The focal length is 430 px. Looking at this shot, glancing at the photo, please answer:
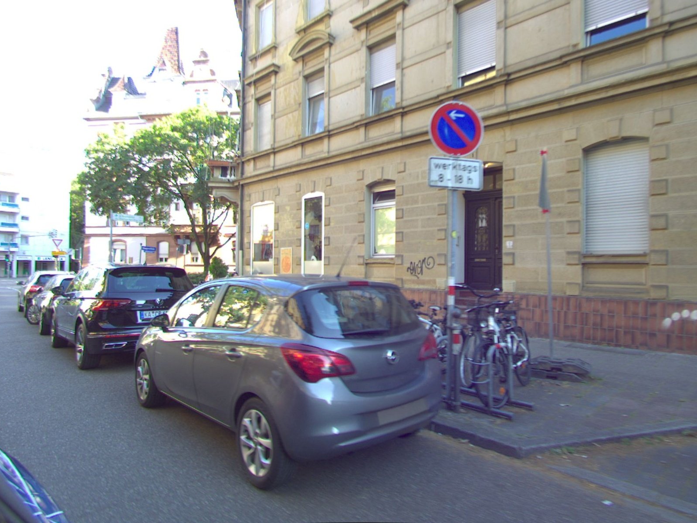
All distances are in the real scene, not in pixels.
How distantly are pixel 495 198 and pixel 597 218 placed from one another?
2701 mm

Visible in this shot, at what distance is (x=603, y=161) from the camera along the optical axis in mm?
8048

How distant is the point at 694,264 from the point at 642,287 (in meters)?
0.83

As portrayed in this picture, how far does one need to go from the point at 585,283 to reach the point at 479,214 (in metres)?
3.41

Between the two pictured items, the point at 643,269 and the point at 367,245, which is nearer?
the point at 643,269

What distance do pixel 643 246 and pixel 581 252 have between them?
99 centimetres

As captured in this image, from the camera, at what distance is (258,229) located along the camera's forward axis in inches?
643

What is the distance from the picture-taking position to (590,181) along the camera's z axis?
823 centimetres

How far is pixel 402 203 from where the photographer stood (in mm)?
11195

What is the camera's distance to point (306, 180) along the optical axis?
46.0ft

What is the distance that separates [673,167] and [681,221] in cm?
89

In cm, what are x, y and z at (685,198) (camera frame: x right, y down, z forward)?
(558, -101, 700)

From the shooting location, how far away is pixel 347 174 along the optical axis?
12.7 meters

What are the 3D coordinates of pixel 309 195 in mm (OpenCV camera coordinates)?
(-1243, -2038, 13950)

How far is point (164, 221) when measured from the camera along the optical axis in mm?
40848

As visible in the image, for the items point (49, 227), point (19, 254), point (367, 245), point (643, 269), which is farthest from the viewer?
point (49, 227)

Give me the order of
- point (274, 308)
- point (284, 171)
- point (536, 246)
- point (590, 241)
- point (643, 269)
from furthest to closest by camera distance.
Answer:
point (284, 171) → point (536, 246) → point (590, 241) → point (643, 269) → point (274, 308)

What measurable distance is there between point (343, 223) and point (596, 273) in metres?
6.90

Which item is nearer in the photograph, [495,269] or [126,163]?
[495,269]

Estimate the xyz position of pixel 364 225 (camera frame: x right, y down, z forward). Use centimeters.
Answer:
(46, -97, 1222)

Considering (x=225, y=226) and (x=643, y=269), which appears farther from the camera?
(x=225, y=226)

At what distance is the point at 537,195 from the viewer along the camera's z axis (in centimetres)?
869

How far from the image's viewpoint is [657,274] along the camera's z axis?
23.8ft
